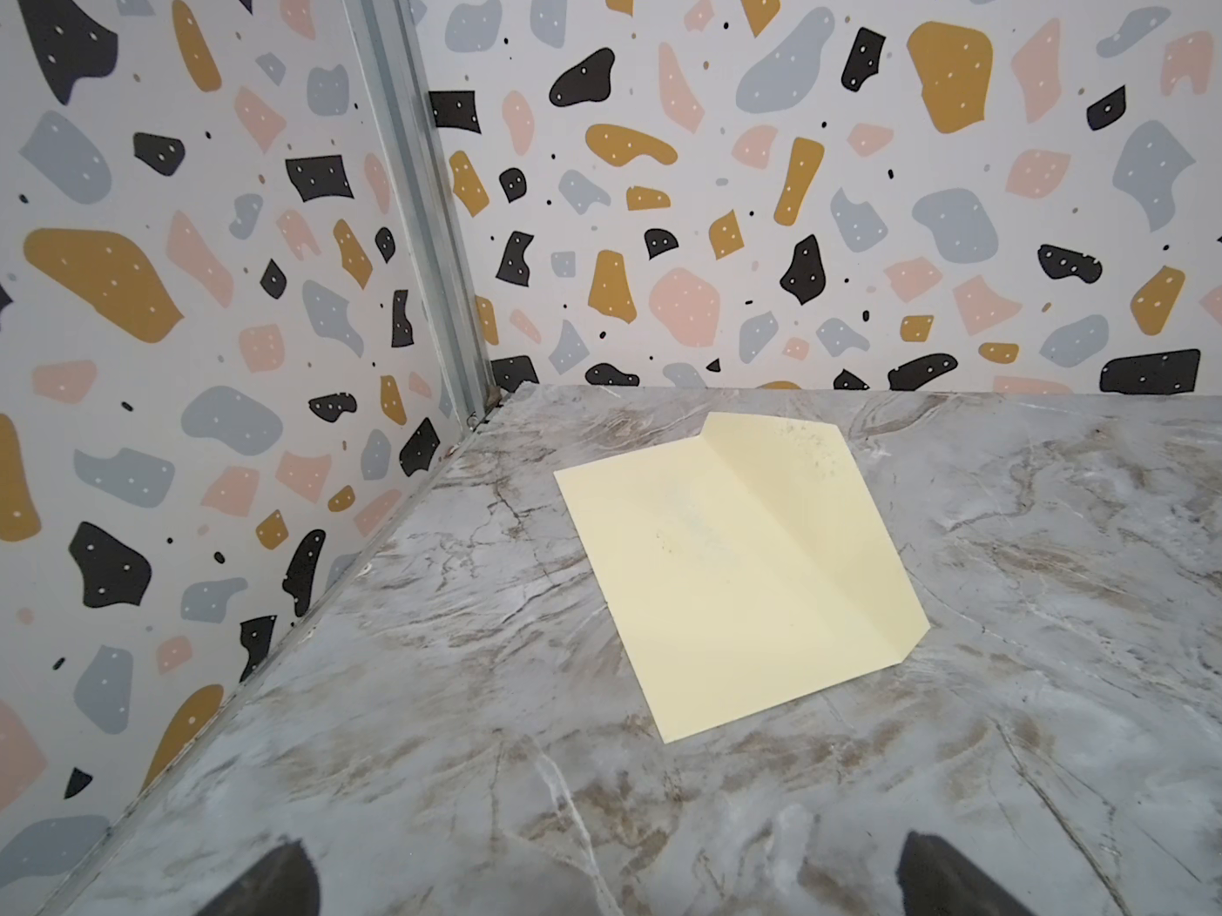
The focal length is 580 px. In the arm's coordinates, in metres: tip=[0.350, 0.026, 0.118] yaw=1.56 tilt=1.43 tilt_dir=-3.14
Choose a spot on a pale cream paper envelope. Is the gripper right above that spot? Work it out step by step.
Pale cream paper envelope: at (735, 538)
Where the gripper would land: below the picture
Error right in the picture ≈ 0.067 m
Error up in the picture ≈ 0.225 m
Picture right, in the arm's axes = (cos(yaw), sin(yaw)) = (cos(1.56), sin(1.56)) = (0.011, 1.000)
Picture up, in the arm's axes = (-sin(yaw), cos(yaw)) = (-1.000, 0.011)
Move = error right · picture right + error up · picture up = 0.067 · (0.011, 1.000) + 0.225 · (-1.000, 0.011) = (-0.224, 0.069) m
Goal = tip + move = (0.350, 0.026) + (-0.224, 0.069) = (0.126, 0.095) m
Length of the move = √((-0.224)² + 0.069²) = 0.234 m
Lined up (within 0.02 m)? 0.234 ≥ 0.02, so no
